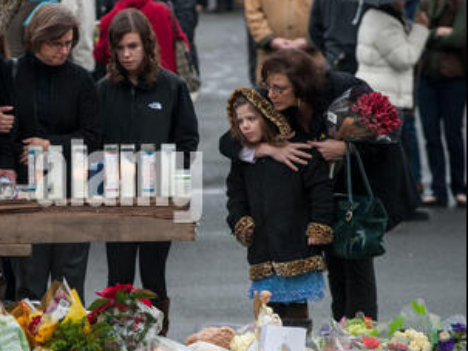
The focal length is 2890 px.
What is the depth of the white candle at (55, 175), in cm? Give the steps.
Endpoints: (55, 145), (57, 205)
Real size ≈ 28.8 cm
Size in pixels = √((57 − 55)² + (205 − 145)²) = 60 px
Depth = focal length × real size ÷ size in pixels = 2890 × 28.8 ÷ 60 = 1387.2 cm
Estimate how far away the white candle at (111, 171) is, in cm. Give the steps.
Endpoints: (111, 144), (111, 205)
Real size ≈ 29.0 cm
Size in pixels = 205 − 144 = 61 px
Depth = focal length × real size ÷ size in pixels = 2890 × 29.0 ÷ 61 = 1373.9 cm
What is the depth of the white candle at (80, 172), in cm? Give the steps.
Endpoints: (80, 139), (79, 205)
Real size ≈ 31.7 cm
Size in pixels = √((80 − 79)² + (205 − 139)²) = 66 px
Depth = focal length × real size ÷ size in pixels = 2890 × 31.7 ÷ 66 = 1388.1 cm
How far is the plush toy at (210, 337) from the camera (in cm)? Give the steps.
Endpoints: (186, 338), (230, 343)
Real size ≈ 22.7 cm
Size in pixels = √((230 − 186)² + (343 − 338)²) = 44 px
Depth = focal length × real size ÷ size in pixels = 2890 × 22.7 ÷ 44 = 1491.0 cm
